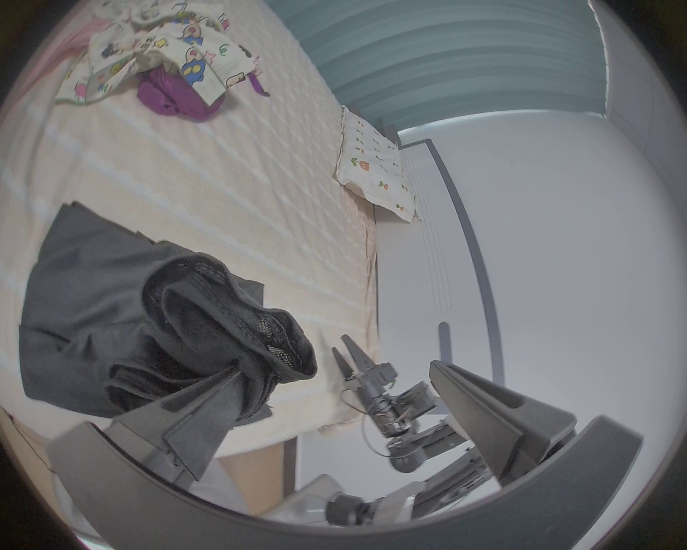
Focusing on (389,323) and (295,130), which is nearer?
(295,130)

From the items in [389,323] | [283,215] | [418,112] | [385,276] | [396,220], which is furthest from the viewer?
[418,112]

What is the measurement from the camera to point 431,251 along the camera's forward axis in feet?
2.336

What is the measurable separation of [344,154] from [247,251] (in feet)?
1.975

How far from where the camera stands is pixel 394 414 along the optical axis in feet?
0.940

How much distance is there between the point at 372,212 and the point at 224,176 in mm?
753

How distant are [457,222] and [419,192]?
0.887ft

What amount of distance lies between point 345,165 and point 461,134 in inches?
39.10

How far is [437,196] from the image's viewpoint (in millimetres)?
800

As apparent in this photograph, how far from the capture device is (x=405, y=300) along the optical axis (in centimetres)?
68.5

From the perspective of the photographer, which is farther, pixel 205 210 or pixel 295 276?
pixel 295 276

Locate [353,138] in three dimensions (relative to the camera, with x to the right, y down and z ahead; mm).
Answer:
(50, -627, 734)

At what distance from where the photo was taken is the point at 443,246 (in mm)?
697

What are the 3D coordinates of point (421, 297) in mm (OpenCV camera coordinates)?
(293, 82, 660)

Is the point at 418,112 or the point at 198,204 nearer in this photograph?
the point at 198,204

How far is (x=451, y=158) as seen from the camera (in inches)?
34.73

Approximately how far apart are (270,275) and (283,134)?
1.206 ft

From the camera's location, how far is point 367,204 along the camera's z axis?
0.866m

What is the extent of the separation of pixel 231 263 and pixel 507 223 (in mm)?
943

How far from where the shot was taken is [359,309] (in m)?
0.626

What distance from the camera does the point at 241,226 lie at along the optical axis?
27.7 centimetres

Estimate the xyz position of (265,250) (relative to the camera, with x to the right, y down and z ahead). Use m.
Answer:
(-0.139, -0.044, 0.319)

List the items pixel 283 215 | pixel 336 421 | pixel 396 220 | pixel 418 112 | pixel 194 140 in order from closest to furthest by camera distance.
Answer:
pixel 194 140 → pixel 283 215 → pixel 336 421 → pixel 396 220 → pixel 418 112
